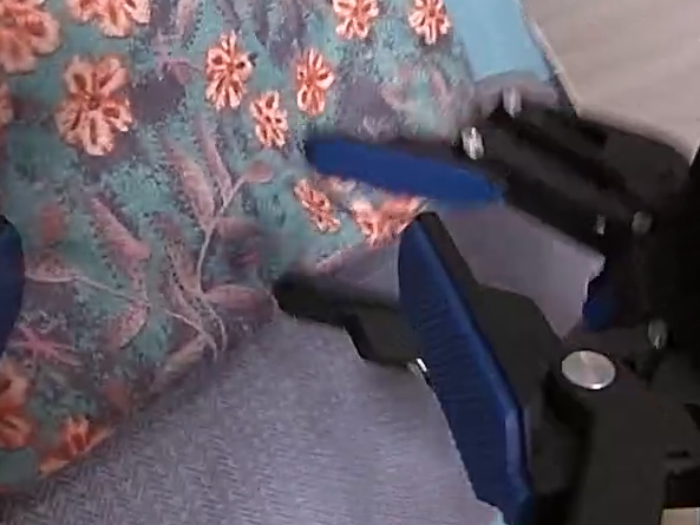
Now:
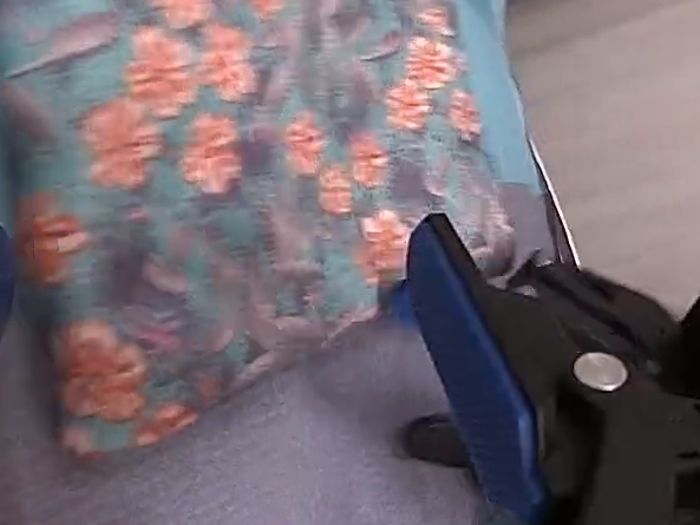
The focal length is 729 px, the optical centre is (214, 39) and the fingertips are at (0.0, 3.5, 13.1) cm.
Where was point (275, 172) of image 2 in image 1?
[189, 113]
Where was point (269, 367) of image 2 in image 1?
[201, 353]
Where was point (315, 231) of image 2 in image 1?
[247, 176]
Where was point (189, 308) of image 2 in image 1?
[79, 300]
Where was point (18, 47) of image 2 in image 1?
out of view
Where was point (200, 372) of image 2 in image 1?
[103, 375]
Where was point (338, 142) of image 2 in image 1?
[271, 65]
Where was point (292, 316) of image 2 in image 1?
[227, 284]
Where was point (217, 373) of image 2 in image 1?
[128, 372]
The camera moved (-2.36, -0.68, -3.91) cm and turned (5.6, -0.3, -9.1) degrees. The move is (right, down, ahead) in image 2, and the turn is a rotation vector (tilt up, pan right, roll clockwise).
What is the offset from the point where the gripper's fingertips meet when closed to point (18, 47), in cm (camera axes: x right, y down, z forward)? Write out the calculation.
Same point in image 1: out of view, so can't triangulate
Depth by eye ~ 17.0 cm
Right of the camera = (x - centre x) * depth / focal length = (18 - 214) * 17.0 / 729 = -4.6 cm
Down from the camera = (y - centre y) * depth / focal length = (47 - 39) * 17.0 / 729 = 0.2 cm
From the fingertips = (right, down, depth) - fingertips = (-4.6, 0.2, 17.0) - (0.0, 3.5, 13.1) = (-4.6, -3.3, 3.9) cm
Between the fingers? no
